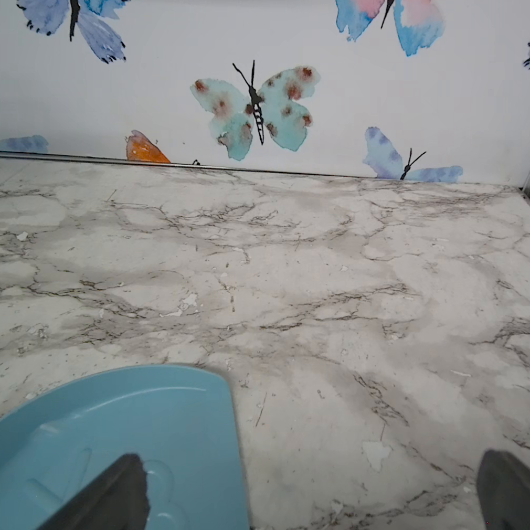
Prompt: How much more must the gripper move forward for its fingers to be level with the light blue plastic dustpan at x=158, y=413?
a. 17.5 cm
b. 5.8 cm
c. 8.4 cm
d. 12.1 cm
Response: c. 8.4 cm

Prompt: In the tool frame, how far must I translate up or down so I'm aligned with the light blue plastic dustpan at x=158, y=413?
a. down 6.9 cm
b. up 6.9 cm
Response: a. down 6.9 cm

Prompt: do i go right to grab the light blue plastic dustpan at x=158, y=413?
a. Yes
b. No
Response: b. No

